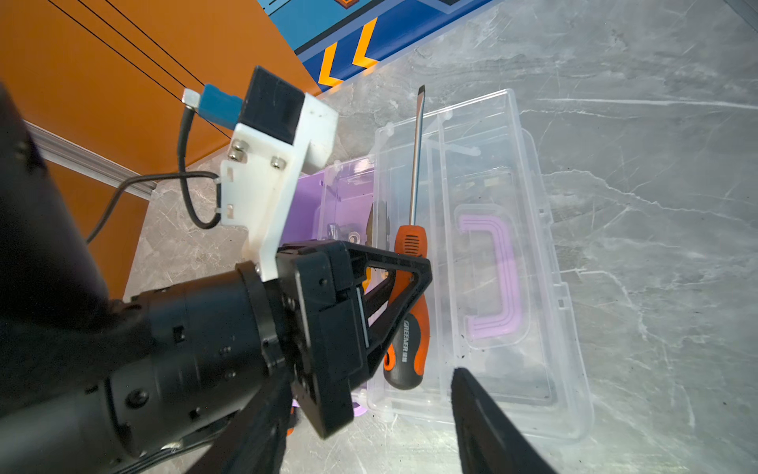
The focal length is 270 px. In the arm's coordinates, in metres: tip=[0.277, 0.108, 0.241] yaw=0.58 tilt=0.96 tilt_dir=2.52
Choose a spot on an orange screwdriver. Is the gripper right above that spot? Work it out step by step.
Orange screwdriver: at (404, 359)
Going straight down, the gripper lands at: (464, 360)
Offset right in the picture ≈ -0.015 m
Offset up in the picture ≈ 0.004 m
Picture right, in the arm's axes = (cos(yaw), sin(yaw)) = (cos(0.58), sin(0.58)) = (0.836, 0.548)
Picture up, in the arm's axes = (-sin(yaw), cos(yaw)) = (-0.548, 0.836)
Move = offset right × picture right + offset up × picture up = -0.015 × (0.836, 0.548) + 0.004 × (-0.548, 0.836) = (-0.015, -0.005) m
Target = tip + move = (0.277, 0.108) + (-0.015, -0.005) = (0.262, 0.103) m
Length of the move = √((-0.015)² + (-0.005)²) = 0.016 m
Lined up (within 0.02 m)? 0.016 < 0.02, so yes
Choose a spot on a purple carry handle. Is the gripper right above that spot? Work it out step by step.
Purple carry handle: at (485, 326)
Going straight down, the gripper lands at: (464, 360)
Offset right in the picture ≈ 0.026 m
Offset up in the picture ≈ 0.031 m
Picture right, in the arm's axes = (cos(yaw), sin(yaw)) = (cos(0.58), sin(0.58)) = (0.836, 0.548)
Picture up, in the arm's axes = (-sin(yaw), cos(yaw)) = (-0.548, 0.836)
Move = offset right × picture right + offset up × picture up = 0.026 × (0.836, 0.548) + 0.031 × (-0.548, 0.836) = (0.005, 0.040) m
Target = tip + move = (0.277, 0.108) + (0.005, 0.040) = (0.282, 0.148) m
Length of the move = √(0.005² + 0.040²) = 0.040 m
Lined up (within 0.02 m)? 0.040 ≥ 0.02, so no
